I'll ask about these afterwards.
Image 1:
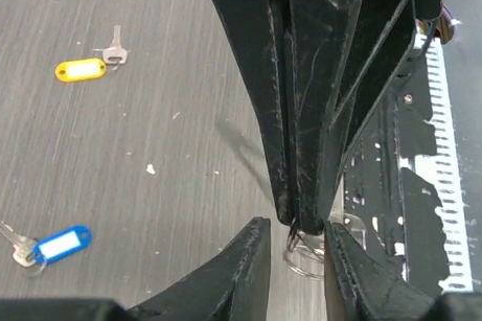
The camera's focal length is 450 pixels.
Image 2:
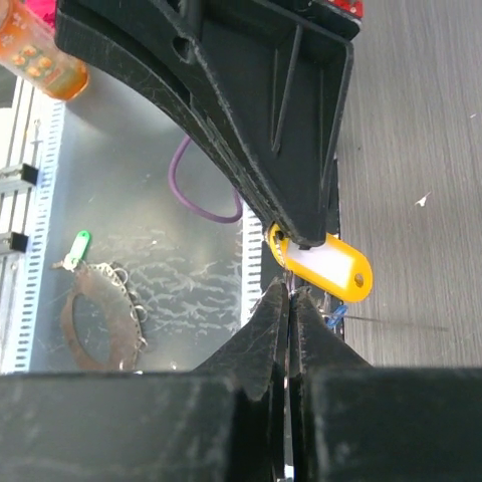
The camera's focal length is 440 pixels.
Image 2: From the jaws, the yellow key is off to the right as seen in the photo.
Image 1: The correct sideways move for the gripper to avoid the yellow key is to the right.
